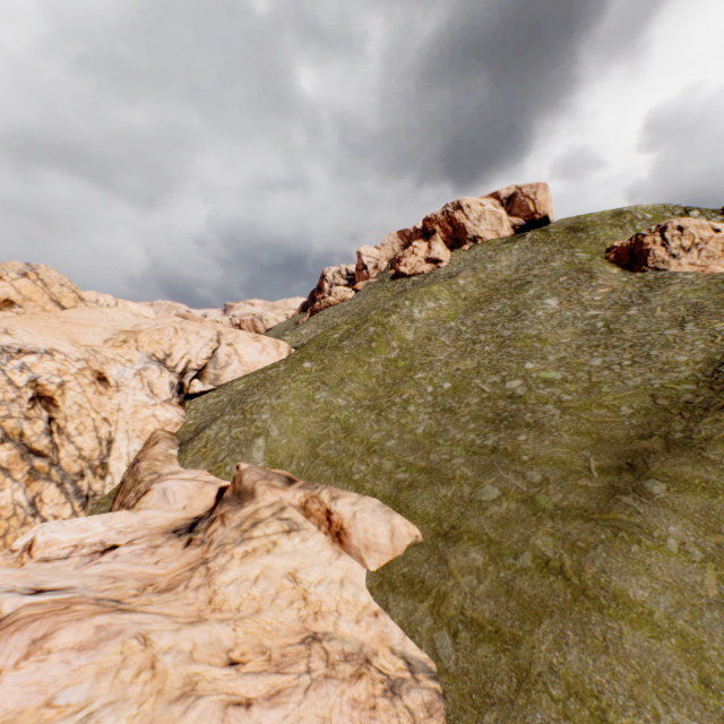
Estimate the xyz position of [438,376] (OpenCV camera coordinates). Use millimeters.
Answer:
(7165, 1327, 33969)

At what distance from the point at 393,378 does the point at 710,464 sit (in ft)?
77.8

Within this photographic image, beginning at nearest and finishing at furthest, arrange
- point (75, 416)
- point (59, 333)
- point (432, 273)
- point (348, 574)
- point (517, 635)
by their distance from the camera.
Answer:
point (517, 635) → point (348, 574) → point (75, 416) → point (59, 333) → point (432, 273)

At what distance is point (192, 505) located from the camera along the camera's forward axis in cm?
2131

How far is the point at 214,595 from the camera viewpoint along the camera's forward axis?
12.1 m

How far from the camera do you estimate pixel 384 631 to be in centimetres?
1191

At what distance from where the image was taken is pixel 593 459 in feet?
58.1

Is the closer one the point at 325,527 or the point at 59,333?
the point at 325,527

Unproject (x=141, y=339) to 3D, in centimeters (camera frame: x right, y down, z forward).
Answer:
(-2245, -225, 3694)

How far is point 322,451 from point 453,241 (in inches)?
2535

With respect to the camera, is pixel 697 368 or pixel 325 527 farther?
pixel 697 368

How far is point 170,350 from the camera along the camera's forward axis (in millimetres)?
37312

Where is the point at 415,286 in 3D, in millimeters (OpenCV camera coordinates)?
(10205, -14287, 68750)

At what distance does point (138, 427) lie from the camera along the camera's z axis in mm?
30922

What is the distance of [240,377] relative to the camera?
41406 mm

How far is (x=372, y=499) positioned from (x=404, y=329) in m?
27.3

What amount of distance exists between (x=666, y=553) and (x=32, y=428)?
109ft

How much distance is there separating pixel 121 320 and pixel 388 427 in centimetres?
3280

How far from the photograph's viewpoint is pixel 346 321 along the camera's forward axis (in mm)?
48438

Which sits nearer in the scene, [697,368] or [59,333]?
[697,368]

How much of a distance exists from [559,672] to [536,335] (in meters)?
30.2

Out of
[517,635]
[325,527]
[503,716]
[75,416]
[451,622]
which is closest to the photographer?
[503,716]

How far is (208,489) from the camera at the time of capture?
22375mm
